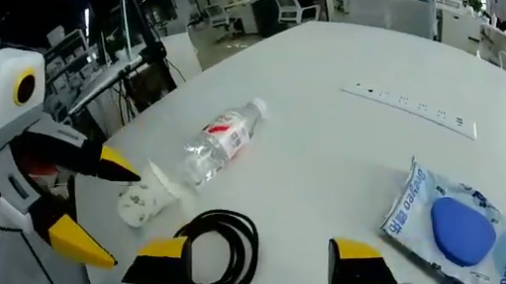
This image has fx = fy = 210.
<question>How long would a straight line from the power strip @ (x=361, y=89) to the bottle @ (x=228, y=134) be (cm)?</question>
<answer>28.2 centimeters</answer>
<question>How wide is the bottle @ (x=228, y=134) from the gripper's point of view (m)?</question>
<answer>0.057 meters</answer>
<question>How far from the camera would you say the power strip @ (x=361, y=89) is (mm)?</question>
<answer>371 millimeters</answer>
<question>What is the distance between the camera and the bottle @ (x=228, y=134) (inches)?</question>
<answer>11.4 inches</answer>
